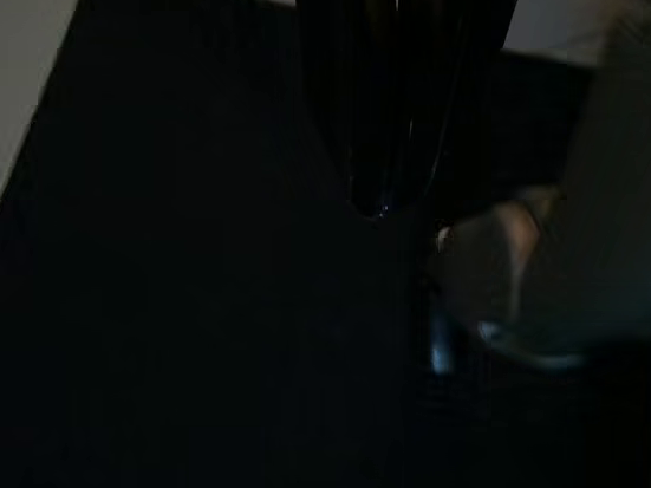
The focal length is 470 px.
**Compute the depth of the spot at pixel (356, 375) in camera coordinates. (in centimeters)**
60.9 centimeters

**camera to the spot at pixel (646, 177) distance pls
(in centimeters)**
18.0 centimeters

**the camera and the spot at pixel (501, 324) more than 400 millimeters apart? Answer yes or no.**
no

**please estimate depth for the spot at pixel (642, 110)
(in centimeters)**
16.7 centimeters

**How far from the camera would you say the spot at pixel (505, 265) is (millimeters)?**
269 millimeters

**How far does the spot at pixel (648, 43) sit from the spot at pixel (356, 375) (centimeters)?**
53.4 centimeters

